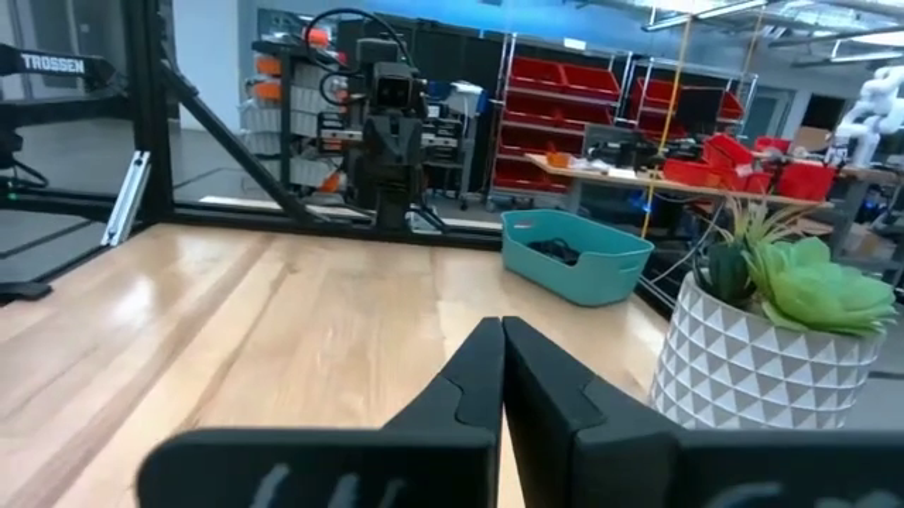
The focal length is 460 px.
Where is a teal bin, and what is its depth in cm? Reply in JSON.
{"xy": [595, 282], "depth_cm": 56.9}
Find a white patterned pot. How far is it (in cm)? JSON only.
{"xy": [752, 374], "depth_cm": 29.9}
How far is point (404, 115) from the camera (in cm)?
57.8
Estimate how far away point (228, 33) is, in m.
3.951
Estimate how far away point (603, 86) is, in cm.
420.3
